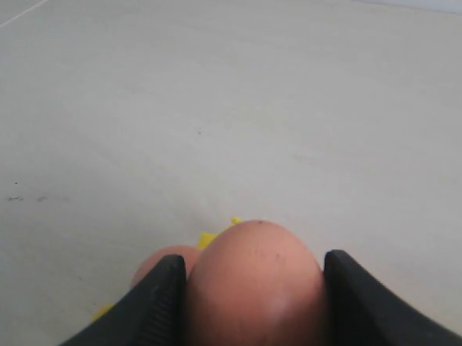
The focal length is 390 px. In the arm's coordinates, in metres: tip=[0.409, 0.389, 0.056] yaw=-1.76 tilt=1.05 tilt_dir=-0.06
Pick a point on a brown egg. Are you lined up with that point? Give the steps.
Brown egg: pixel (256, 303)
Going straight down, the gripper lands at: (254, 282)
Gap right in the image ≈ 0.005 m
Gap up in the image ≈ -0.015 m
Image right, in the arm's axes = (cos(yaw), sin(yaw)) = (cos(-1.76), sin(-1.76)) = (-0.188, -0.982)
Image up, in the arm's axes = (-sin(yaw), cos(yaw)) = (0.982, -0.188)
Move = gap right * image right + gap up * image up = 0.005 * (-0.188, -0.982) + (-0.015) * (0.982, -0.188) = (-0.016, -0.002) m
New position = tip + move = (0.409, 0.389) + (-0.016, -0.002) = (0.393, 0.387) m
Distance to move = sqrt((-0.016)^2 + (-0.002)^2) = 0.016 m
Lined up (within 0.02 m)? 0.016 < 0.02, so yes
